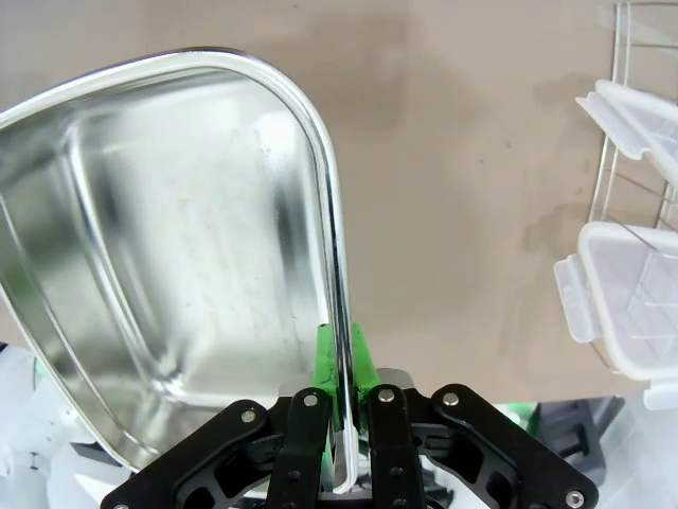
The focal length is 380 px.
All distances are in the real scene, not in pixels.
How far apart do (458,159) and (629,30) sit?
20.5 centimetres

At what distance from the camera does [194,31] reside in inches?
9.76

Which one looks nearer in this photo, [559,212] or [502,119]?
[502,119]

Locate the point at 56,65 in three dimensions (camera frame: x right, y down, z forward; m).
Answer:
(-0.266, -0.185, 0.256)

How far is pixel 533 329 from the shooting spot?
1.185 ft

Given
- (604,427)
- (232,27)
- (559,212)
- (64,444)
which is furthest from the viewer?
(604,427)

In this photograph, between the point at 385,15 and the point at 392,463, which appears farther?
the point at 385,15

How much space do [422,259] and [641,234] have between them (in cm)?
20.4

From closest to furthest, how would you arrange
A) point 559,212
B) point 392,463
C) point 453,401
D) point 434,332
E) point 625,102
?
point 392,463 < point 453,401 < point 625,102 < point 559,212 < point 434,332

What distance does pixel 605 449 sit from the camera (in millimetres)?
1561

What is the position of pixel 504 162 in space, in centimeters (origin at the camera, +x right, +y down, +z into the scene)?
(13.3, -8.0, 28.5)

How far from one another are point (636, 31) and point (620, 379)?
1.342ft

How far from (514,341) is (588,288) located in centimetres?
15.4

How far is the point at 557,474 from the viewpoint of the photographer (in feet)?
0.23

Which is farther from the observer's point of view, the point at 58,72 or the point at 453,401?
the point at 58,72

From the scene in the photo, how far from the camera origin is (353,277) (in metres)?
0.34

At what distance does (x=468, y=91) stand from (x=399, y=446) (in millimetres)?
261

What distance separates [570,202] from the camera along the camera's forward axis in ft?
0.97

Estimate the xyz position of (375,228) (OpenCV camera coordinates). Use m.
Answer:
(0.030, -0.028, 0.321)

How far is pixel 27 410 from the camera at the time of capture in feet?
1.73

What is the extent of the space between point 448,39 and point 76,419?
0.84 m

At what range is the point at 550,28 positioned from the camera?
228 millimetres

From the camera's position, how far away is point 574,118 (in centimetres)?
26.1
